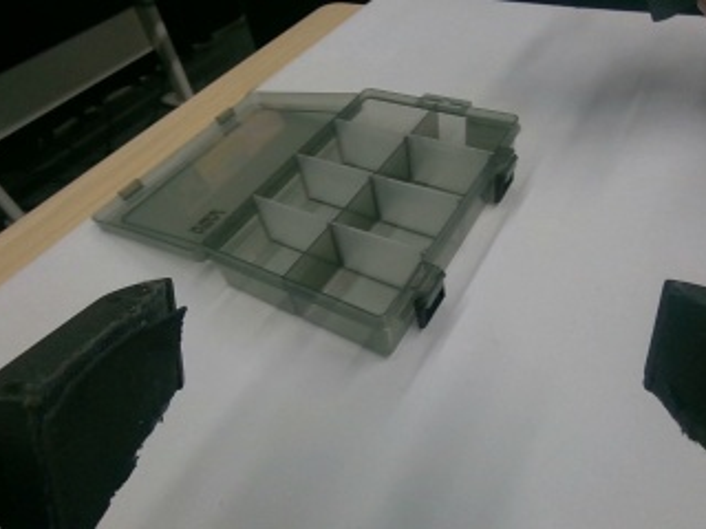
Pixel (x=347, y=349) is at a depth of 279 mm.
Given pixel (x=523, y=135) and pixel (x=497, y=433), the farther one from the lens is pixel (x=523, y=135).
Seen from the camera, pixel (x=411, y=470) lies at a depth of 229 mm.
